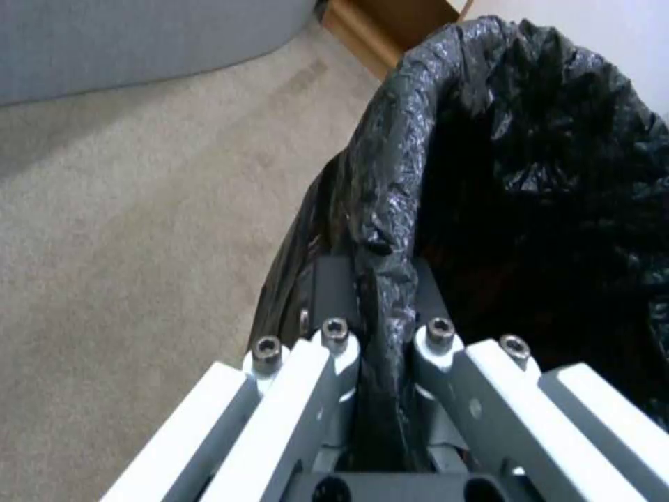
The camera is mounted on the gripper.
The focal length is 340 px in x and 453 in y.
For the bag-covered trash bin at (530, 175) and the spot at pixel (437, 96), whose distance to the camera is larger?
It would be the bag-covered trash bin at (530, 175).
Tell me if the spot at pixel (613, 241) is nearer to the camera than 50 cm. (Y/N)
Y
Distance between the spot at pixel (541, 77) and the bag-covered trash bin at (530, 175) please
Roughly 0.042 m.
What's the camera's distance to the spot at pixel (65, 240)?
0.418 m.
